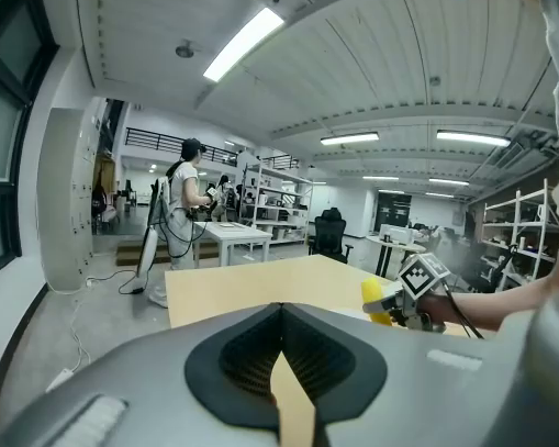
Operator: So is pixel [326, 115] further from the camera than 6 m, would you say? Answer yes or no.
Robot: no
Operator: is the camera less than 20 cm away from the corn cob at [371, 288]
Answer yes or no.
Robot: no
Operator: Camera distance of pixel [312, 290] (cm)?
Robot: 65.5
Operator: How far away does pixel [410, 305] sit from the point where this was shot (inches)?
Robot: 9.9
